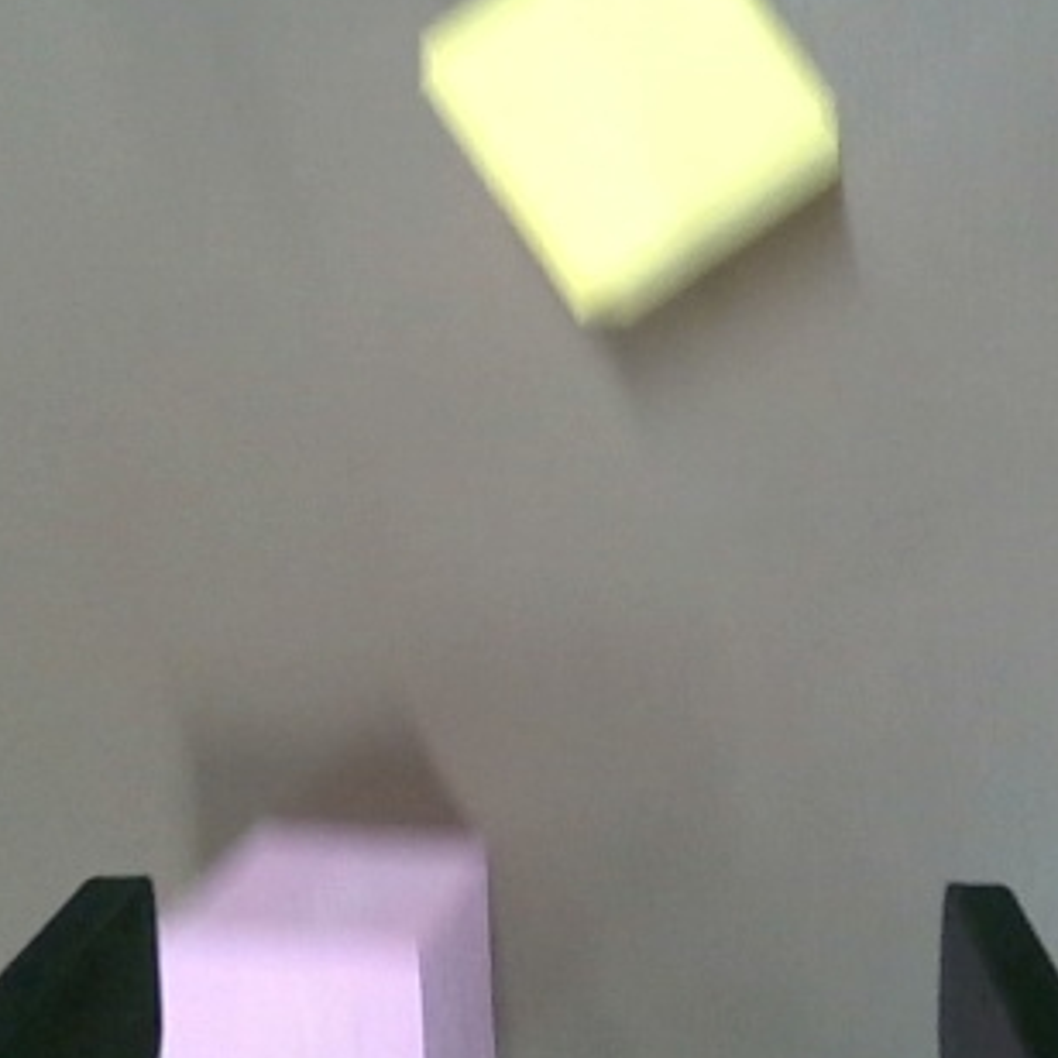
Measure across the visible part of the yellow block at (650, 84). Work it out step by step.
Actual size ≈ 6.7 cm
Opposite edges: (492, 193), (770, 3)
Size in pixels = √((770 − 492)² + (193 − 3)²) = 337 px
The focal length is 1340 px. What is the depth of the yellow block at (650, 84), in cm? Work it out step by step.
Depth = focal length × actual size / size in pixels = 1340 × 6.7 / 337 = 26.6 cm
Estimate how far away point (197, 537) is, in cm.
35.3
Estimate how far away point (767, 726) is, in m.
0.333
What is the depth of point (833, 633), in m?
0.328
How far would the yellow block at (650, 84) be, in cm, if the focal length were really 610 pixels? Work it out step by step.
Depth = focal length × actual size / size in pixels = 610 × 6.7 / 337 = 12.1 cm
